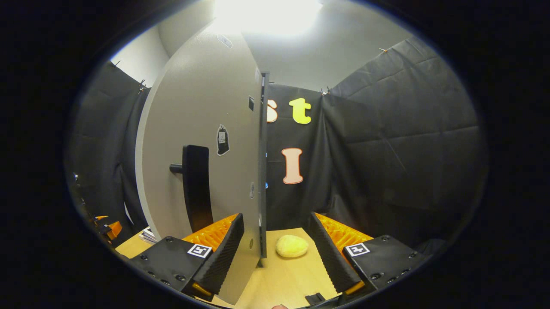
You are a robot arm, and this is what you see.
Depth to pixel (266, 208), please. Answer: Roughly 94.1cm from the viewpoint.
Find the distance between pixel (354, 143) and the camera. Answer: It's 80.3cm away.
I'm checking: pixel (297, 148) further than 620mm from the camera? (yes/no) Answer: yes
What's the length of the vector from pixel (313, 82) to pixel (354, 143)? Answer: Around 93.5cm.
